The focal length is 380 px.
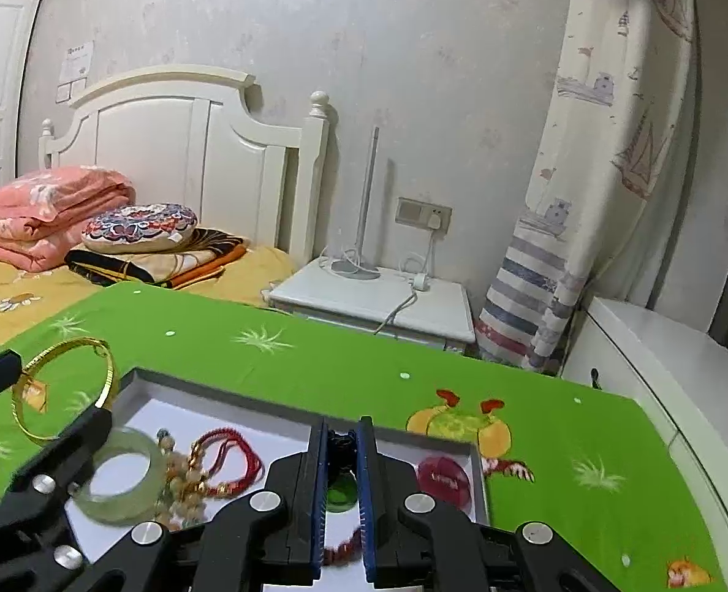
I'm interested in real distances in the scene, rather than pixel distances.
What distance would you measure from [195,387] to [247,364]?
0.094 m

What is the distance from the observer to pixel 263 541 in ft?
0.209

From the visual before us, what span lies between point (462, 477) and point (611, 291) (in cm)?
63.6

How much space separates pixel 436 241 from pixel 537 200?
1.372 ft

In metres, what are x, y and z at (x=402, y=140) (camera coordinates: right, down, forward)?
(0.124, -0.492, 1.123)

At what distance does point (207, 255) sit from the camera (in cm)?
103.1

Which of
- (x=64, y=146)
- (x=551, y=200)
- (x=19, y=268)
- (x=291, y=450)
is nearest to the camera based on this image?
(x=291, y=450)

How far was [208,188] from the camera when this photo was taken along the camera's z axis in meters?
1.255

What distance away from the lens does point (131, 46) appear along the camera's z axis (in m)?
1.129

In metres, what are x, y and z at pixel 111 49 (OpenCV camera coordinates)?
(-1.090, -1.158, 1.143)

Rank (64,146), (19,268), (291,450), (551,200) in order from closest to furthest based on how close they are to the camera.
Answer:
(291,450)
(551,200)
(19,268)
(64,146)

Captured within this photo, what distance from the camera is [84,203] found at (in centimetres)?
105.4

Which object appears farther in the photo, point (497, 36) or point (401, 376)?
point (497, 36)

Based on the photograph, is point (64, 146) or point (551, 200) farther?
point (64, 146)

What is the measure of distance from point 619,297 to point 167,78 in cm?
157.4

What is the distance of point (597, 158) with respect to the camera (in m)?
0.722

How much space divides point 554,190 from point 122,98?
1579 millimetres

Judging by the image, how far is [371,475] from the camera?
0.086 metres

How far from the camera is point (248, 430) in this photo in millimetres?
270

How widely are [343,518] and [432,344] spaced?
691mm

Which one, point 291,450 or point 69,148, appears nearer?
point 291,450

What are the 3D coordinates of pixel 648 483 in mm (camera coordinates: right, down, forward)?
(290, 174, 262)

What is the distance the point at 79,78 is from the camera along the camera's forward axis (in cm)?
121.6
